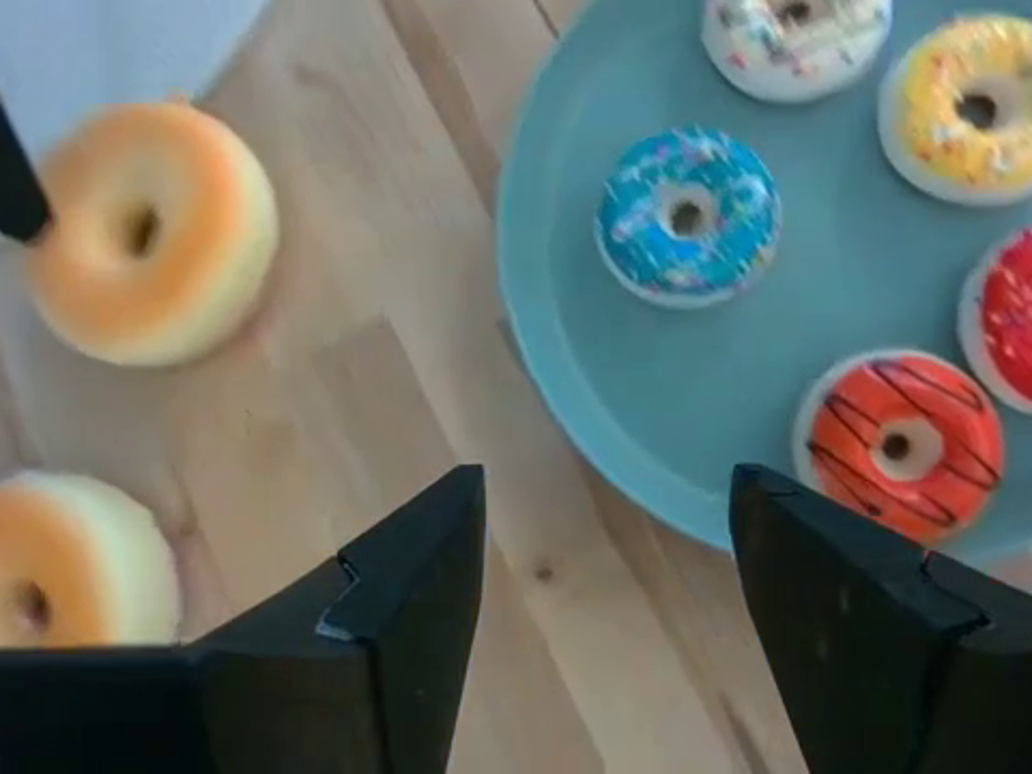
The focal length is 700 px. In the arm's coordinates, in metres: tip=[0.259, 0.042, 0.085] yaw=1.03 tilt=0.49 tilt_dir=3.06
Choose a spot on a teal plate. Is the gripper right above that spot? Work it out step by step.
Teal plate: pixel (581, 345)
Spot straight below the gripper: (665, 473)
Offset right in the image ≈ -0.024 m
Offset up in the image ≈ 0.037 m
Image right, in the arm's axes = (cos(yaw), sin(yaw)) = (cos(1.03), sin(1.03)) = (0.515, 0.857)
Image up, in the arm's axes = (-sin(yaw), cos(yaw)) = (-0.857, 0.515)
Move = offset right · image right + offset up · image up = -0.024 · (0.515, 0.857) + 0.037 · (-0.857, 0.515) = (-0.044, -0.002) m
Target = tip + move = (0.259, 0.042) + (-0.044, -0.002) = (0.215, 0.040) m
Length of the move = √((-0.044)² + (-0.002)²) = 0.044 m
Lined up (within 0.02 m)? 0.044 ≥ 0.02, so no
